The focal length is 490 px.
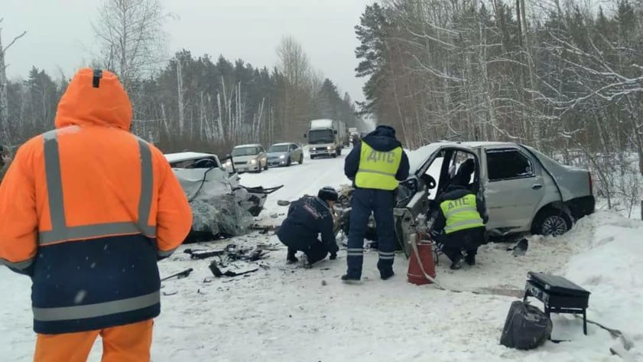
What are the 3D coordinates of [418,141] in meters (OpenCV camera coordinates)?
(7.85, -3.15, 39.34)

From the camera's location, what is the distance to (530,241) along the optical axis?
762 cm

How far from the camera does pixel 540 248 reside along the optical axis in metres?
7.29

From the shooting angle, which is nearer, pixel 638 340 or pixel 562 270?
pixel 638 340

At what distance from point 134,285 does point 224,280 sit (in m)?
4.35

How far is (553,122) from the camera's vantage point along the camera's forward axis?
44.1 feet

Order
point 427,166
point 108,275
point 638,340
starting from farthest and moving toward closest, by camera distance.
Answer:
point 427,166, point 638,340, point 108,275

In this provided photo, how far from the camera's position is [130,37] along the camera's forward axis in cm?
2884

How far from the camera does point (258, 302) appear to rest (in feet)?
18.3

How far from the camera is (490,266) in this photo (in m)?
6.63

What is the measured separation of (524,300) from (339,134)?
3797cm

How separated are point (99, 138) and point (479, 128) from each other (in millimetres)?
23458

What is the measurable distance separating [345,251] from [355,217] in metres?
1.94

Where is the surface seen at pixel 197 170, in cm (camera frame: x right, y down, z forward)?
(-243, -21, 956)

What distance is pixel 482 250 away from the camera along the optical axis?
7453mm

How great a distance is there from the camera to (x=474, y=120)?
75.7ft

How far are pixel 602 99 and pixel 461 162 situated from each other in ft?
11.9

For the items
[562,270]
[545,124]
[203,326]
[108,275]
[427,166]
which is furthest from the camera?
[545,124]

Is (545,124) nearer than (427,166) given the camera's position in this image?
No

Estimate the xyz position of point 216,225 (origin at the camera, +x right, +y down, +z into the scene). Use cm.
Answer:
(-200, 85, 930)

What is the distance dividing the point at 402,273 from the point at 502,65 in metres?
17.5

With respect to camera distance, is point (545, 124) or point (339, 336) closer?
point (339, 336)

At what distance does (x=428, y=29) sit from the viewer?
89.4 feet
